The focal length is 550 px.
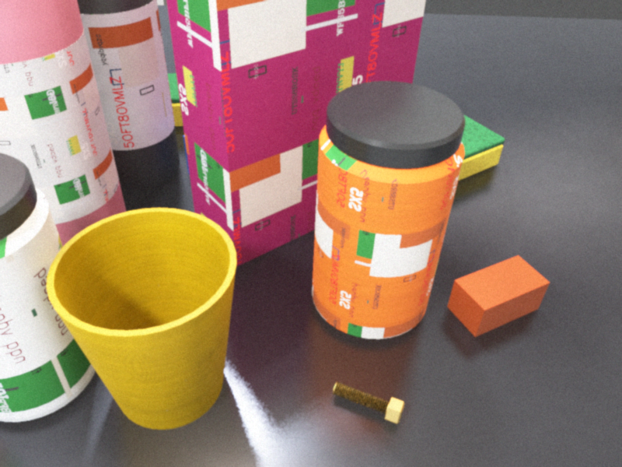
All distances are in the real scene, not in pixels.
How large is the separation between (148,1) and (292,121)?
14.7 cm

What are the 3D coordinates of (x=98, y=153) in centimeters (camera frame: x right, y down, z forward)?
(-14.6, -5.5, 38.2)

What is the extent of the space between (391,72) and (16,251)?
27.7 cm

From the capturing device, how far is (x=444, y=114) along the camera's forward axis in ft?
0.970

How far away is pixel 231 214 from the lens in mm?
382

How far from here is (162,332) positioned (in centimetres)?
24.2

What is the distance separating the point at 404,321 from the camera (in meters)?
0.355

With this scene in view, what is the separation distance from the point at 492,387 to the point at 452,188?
0.426 ft

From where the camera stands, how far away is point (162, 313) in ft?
1.122

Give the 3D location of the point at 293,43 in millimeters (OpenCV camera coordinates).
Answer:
(-11, -115, 335)

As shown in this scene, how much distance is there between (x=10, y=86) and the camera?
318mm

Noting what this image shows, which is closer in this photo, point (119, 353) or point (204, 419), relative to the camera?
point (119, 353)

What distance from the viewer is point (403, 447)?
0.309 metres

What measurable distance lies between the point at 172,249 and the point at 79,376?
3.53 inches

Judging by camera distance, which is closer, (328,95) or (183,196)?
(328,95)

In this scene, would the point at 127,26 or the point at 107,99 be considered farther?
the point at 107,99

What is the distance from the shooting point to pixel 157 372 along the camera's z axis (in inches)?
10.43
